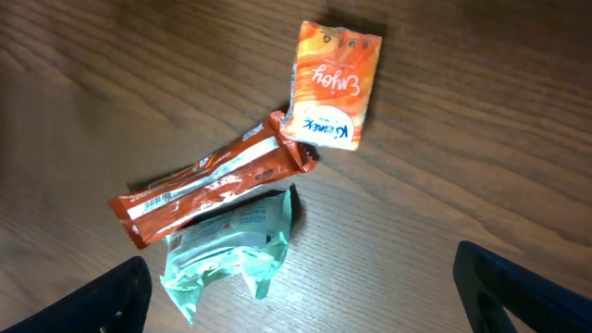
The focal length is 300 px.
Starting at the mint-green wipes packet located at column 235, row 244 and applying the offset to the orange packet located at column 334, row 69 twice, on which side of the orange packet located at column 334, row 69 do you land, right or left?
Right.
Packing a shelf left to right in the order shown in the photo, does the mint-green wipes packet located at column 235, row 244 go in after or before the orange packet located at column 334, row 69?
Before.
